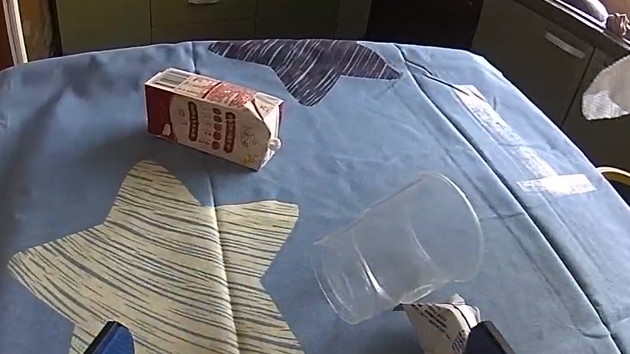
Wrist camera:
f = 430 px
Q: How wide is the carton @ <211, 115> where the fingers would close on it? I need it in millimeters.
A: About 61 mm.
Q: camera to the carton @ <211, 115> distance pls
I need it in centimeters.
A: Somewhere near 32.9 cm.
